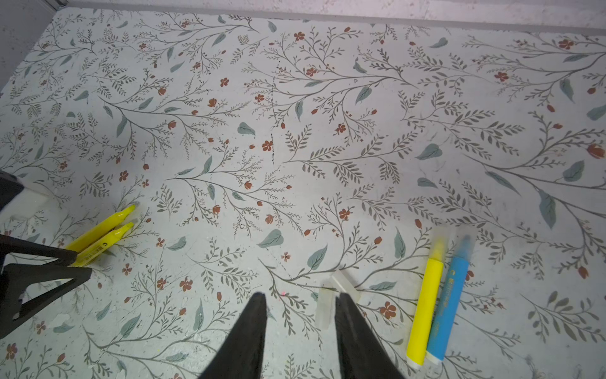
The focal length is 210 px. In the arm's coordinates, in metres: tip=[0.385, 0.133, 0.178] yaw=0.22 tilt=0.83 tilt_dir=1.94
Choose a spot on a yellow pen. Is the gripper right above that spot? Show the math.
Yellow pen: pixel (112, 221)
Spot straight below the gripper: (324, 284)
Offset right in the image ≈ -0.303 m
Offset up in the image ≈ 0.074 m
Image right, in the arm's axes = (cos(yaw), sin(yaw)) = (cos(0.22), sin(0.22)) = (0.976, 0.218)
Image up, in the arm's axes = (-sin(yaw), cos(yaw)) = (-0.218, 0.976)
Move = offset right · image right + offset up · image up = -0.303 · (0.976, 0.218) + 0.074 · (-0.218, 0.976) = (-0.312, 0.006) m
New position = tip + move = (0.385, 0.133) + (-0.312, 0.006) = (0.073, 0.139) m
Length of the move = √((-0.312)² + 0.006²) = 0.312 m
Lined up (within 0.02 m)? 0.312 ≥ 0.02, so no
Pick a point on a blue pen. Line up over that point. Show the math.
Blue pen: pixel (457, 271)
Spot straight below the gripper: (324, 284)
Offset right in the image ≈ 0.139 m
Offset up in the image ≈ 0.014 m
Image right, in the arm's axes = (cos(yaw), sin(yaw)) = (cos(0.22), sin(0.22)) = (0.976, 0.218)
Image up, in the arm's axes = (-sin(yaw), cos(yaw)) = (-0.218, 0.976)
Move = offset right · image right + offset up · image up = 0.139 · (0.976, 0.218) + 0.014 · (-0.218, 0.976) = (0.133, 0.044) m
New position = tip + move = (0.385, 0.133) + (0.133, 0.044) = (0.518, 0.177) m
Length of the move = √(0.133² + 0.044²) = 0.140 m
Lined up already (within 0.02 m)? 0.140 ≥ 0.02, so no
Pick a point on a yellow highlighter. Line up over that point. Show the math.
Yellow highlighter: pixel (424, 315)
Spot straight below the gripper: (324, 284)
Offset right in the image ≈ 0.101 m
Offset up in the image ≈ -0.025 m
Image right, in the arm's axes = (cos(yaw), sin(yaw)) = (cos(0.22), sin(0.22)) = (0.976, 0.218)
Image up, in the arm's axes = (-sin(yaw), cos(yaw)) = (-0.218, 0.976)
Move = offset right · image right + offset up · image up = 0.101 · (0.976, 0.218) + (-0.025) · (-0.218, 0.976) = (0.104, -0.002) m
New position = tip + move = (0.385, 0.133) + (0.104, -0.002) = (0.489, 0.131) m
Length of the move = √(0.104² + (-0.002)²) = 0.104 m
Lined up already (within 0.02 m)? 0.104 ≥ 0.02, so no
